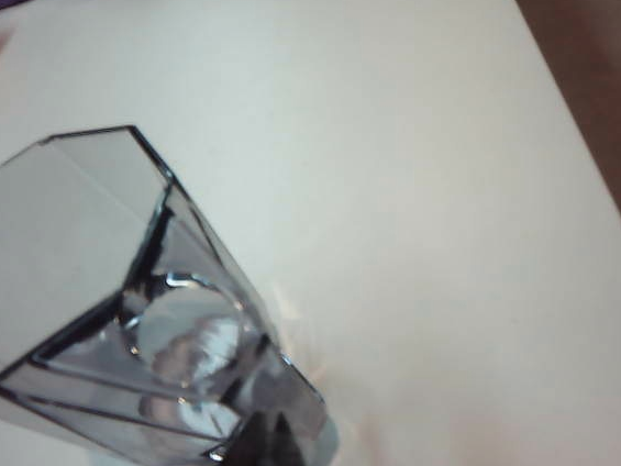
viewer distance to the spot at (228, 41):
14.4 in
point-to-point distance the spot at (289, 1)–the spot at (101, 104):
6.2 in
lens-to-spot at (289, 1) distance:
14.8 in
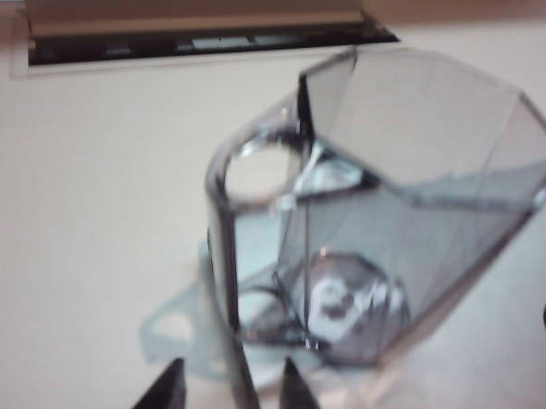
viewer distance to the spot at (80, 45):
15.1 in
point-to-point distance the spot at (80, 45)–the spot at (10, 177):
7.1 in
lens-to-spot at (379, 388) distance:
6.7 in
